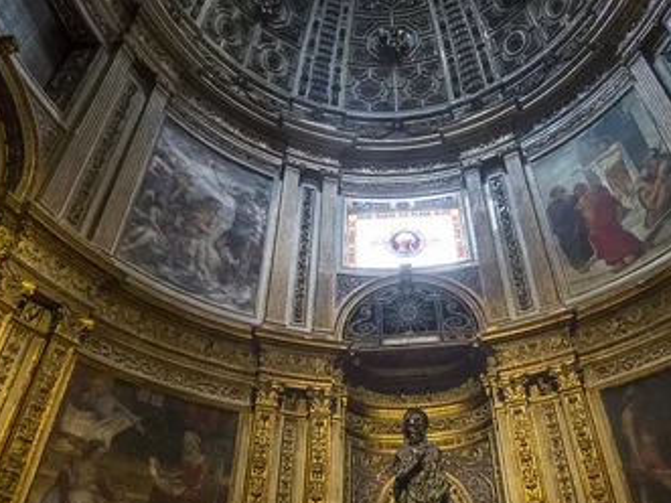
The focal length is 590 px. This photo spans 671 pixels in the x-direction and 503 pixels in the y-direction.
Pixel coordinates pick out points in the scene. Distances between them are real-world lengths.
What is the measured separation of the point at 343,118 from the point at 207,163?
4256 millimetres

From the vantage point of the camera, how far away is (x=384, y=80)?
1649 cm

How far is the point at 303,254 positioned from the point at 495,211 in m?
4.05

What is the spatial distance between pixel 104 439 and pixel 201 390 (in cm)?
161

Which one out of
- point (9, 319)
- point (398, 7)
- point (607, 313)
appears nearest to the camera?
point (9, 319)

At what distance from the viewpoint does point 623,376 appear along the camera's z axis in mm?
8522

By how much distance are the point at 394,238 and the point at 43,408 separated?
731cm

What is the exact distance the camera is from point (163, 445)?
27.6 ft

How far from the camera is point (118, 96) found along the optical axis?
10893 mm

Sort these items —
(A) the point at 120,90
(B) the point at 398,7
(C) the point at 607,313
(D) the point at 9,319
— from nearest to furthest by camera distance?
(D) the point at 9,319
(C) the point at 607,313
(A) the point at 120,90
(B) the point at 398,7

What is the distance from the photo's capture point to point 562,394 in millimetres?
8939

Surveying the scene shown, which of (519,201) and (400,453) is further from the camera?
(519,201)

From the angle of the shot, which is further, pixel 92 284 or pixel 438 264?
pixel 438 264

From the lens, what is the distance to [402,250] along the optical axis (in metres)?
12.4

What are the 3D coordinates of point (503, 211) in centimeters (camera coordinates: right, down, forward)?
(349, -80, 1199)

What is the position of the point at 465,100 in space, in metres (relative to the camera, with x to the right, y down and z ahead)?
(3.28, -3.75, 14.73)

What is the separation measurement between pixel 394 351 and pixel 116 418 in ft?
15.3

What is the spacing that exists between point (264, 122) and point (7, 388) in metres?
8.04

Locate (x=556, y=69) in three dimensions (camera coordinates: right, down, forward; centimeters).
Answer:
(500, -407, 1311)

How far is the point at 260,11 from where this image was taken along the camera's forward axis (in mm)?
16142

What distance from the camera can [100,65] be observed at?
10.8 meters

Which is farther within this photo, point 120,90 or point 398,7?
point 398,7

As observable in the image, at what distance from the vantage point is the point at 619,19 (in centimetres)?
1160
